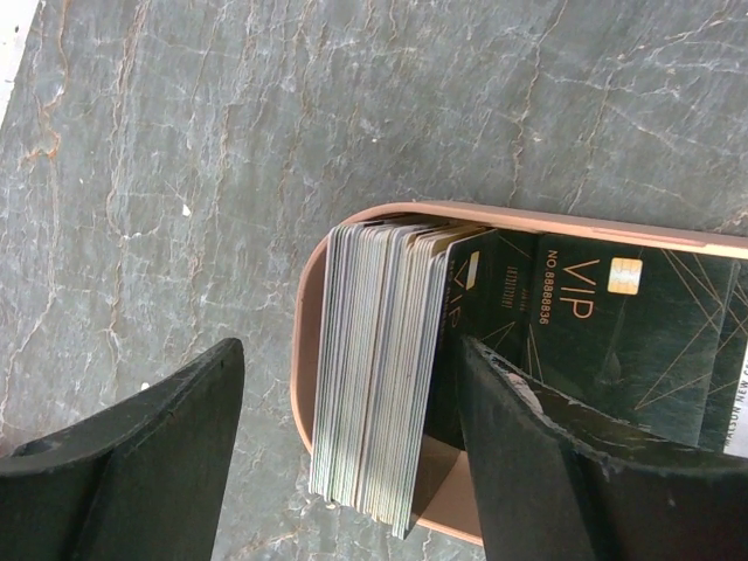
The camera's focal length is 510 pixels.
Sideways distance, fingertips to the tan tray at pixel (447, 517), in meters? 0.031 meters to the right
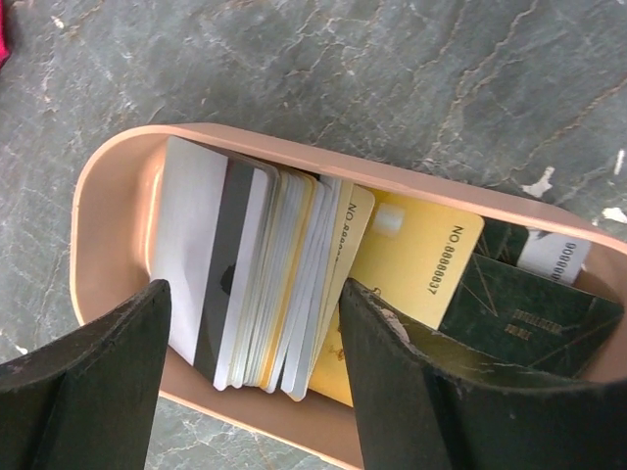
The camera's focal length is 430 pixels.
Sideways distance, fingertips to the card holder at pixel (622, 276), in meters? 0.116 meters to the right
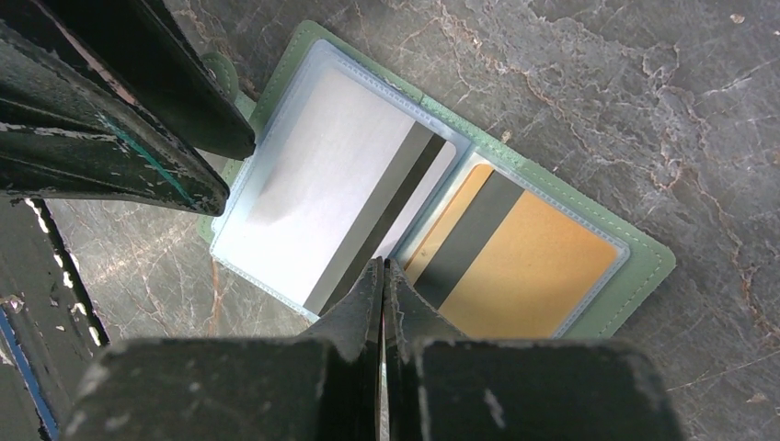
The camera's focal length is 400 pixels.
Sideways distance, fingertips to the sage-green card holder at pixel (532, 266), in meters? 0.051 meters to the right
